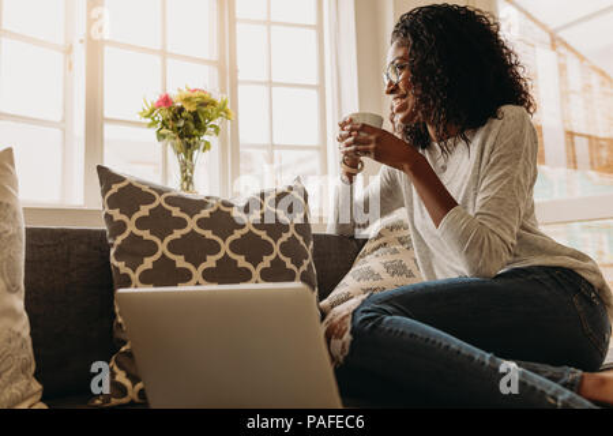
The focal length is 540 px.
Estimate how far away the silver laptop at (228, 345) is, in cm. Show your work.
Opposite edges: (129, 344), (326, 344)
Physical size ≈ 23.9 cm
Size in pixels = 326 - 129 = 197 px
Distance from the camera = focal length · physical size / size in pixels = 540 · 23.9 / 197 = 65.5 cm
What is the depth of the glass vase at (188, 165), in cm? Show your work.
Opposite edges: (186, 139), (184, 191)
Physical size ≈ 19.9 cm
Size in pixels = √((186 - 184)² + (191 - 139)²) = 52 px
Distance from the camera = focal length · physical size / size in pixels = 540 · 19.9 / 52 = 206.7 cm
